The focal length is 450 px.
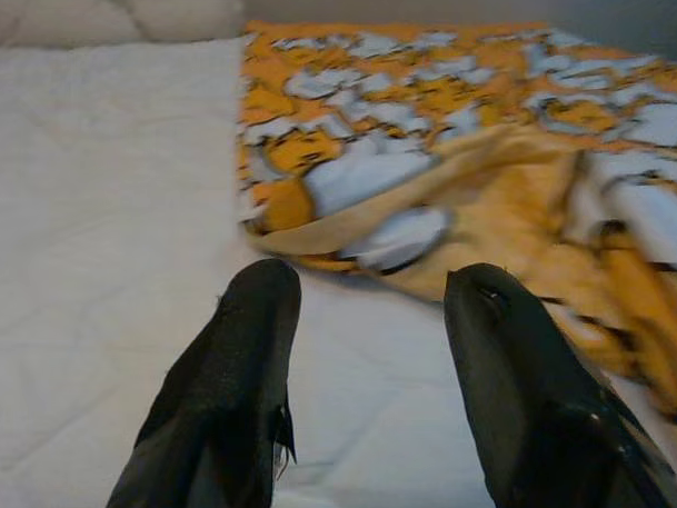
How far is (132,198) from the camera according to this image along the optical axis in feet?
1.682

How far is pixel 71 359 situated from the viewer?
1.091 ft

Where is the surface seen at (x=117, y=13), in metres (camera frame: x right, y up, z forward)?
(-0.532, 0.578, 1.076)

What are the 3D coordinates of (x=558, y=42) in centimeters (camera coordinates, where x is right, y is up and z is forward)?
(53.9, 51.8, 110.0)

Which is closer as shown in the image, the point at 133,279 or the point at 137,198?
the point at 133,279

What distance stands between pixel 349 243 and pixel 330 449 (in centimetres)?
15.8

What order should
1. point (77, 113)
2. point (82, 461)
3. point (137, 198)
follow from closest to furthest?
point (82, 461) → point (137, 198) → point (77, 113)

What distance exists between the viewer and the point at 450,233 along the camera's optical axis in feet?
1.208

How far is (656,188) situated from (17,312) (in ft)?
1.703

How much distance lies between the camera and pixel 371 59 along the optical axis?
3.107 feet

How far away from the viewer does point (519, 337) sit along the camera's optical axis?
7.1 centimetres

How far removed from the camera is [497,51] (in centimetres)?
101.0

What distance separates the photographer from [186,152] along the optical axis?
604mm

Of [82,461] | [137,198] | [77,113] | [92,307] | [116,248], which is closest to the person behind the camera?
[82,461]

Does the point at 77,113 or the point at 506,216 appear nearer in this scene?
the point at 506,216

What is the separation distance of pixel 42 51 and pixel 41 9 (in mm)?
105

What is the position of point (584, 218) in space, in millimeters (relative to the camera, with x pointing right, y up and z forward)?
(196, 28, 360)

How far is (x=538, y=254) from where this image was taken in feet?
1.267

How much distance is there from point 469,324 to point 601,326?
293 mm

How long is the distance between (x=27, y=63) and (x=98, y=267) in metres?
0.795

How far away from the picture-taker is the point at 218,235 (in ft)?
1.483

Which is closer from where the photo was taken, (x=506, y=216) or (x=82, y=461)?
(x=82, y=461)

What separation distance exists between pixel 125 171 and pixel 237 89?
0.325 metres
